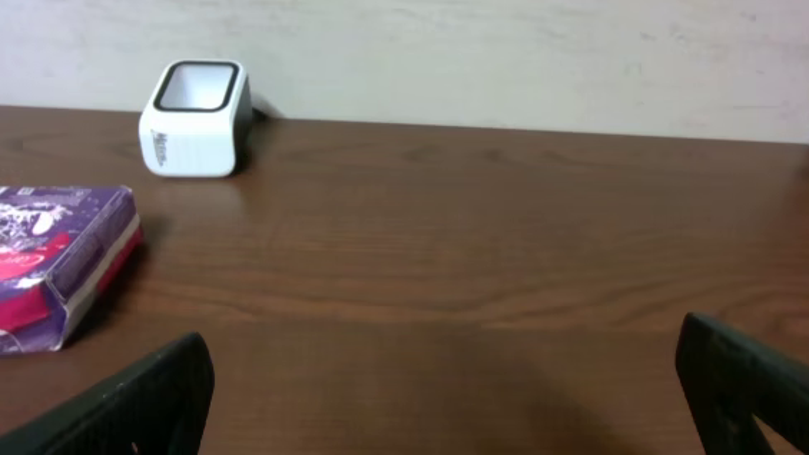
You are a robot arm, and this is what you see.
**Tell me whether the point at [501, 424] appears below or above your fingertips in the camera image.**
below

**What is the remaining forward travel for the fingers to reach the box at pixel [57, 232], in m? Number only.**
0.180

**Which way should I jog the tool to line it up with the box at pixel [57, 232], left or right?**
left

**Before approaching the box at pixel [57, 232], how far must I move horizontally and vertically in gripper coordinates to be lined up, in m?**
left: 0.236, down: 0.070

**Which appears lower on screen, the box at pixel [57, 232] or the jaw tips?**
the jaw tips

